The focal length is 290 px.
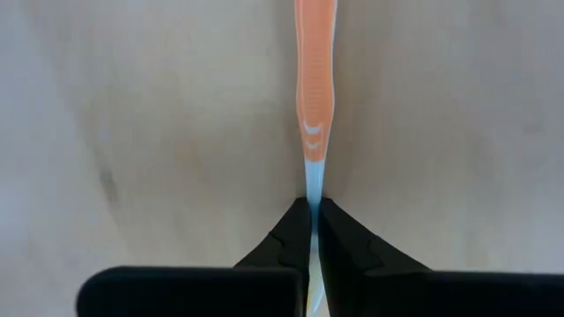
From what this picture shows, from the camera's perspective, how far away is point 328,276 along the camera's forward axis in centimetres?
8.3

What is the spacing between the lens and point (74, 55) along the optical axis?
0.097 meters

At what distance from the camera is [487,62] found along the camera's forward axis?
0.083 metres

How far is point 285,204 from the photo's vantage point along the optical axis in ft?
0.357

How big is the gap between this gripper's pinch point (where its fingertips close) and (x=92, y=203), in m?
0.092

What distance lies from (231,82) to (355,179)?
54 mm

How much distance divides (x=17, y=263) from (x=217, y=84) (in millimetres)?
141

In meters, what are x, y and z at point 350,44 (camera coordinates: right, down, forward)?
(0.020, -0.035, 0.085)

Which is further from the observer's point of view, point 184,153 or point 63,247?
point 63,247

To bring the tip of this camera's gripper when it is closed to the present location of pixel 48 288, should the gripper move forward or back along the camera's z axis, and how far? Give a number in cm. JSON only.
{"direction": "forward", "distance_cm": 3.4}

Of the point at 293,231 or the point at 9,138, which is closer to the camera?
the point at 293,231

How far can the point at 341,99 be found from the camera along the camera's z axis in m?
0.092

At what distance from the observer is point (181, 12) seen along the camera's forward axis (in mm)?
88

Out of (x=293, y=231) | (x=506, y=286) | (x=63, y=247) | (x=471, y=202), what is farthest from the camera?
(x=63, y=247)

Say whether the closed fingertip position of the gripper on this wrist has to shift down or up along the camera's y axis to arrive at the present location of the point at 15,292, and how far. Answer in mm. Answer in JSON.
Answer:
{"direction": "down", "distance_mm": 50}

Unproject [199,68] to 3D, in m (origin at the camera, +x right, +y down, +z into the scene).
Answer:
(-0.028, -0.031, 0.093)

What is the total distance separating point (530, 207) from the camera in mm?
98

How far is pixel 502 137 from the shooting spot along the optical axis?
9.0 cm

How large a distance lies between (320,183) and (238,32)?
0.057 meters

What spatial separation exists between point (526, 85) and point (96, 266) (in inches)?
7.22

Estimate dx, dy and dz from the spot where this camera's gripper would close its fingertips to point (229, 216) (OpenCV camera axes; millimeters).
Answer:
(-32, 3, 4)

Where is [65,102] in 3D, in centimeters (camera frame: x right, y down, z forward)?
(-8.1, -2.2, 10.4)

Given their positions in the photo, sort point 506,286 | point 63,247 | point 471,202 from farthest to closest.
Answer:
point 63,247
point 471,202
point 506,286

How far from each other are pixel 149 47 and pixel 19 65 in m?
0.051

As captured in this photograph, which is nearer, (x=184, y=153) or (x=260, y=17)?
(x=260, y=17)

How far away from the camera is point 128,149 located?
0.355 ft

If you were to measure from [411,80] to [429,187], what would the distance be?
38 mm
